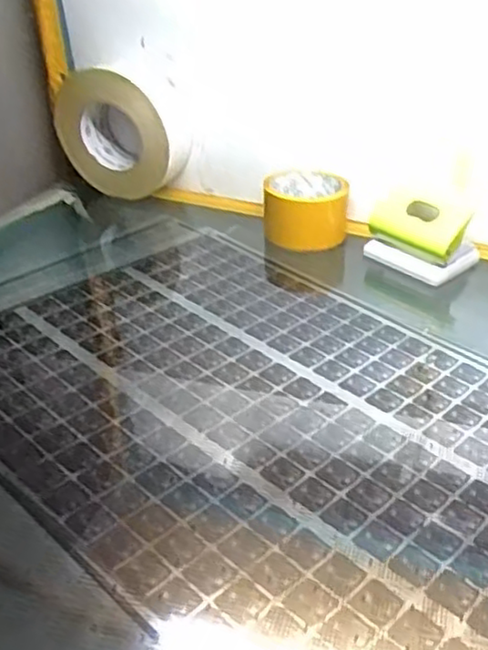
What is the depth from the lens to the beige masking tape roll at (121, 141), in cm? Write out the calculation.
Edge pixels: (56, 133), (189, 134)
Real size across the line of sight ≈ 15.4 cm
Size in the image = √((189 - 56)² + (134 - 133)²) = 133 px
Focal length ≈ 680 px
Distance from the camera = focal length · real size / size in the image = 680 · 15.4 / 133 = 78.7 cm
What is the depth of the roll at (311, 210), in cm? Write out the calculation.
Edge pixels: (263, 210), (347, 210)
Real size across the line of sight ≈ 9.3 cm
Size in the image = 347 - 263 = 84 px
Distance from the camera = focal length · real size / size in the image = 680 · 9.3 / 84 = 75.3 cm
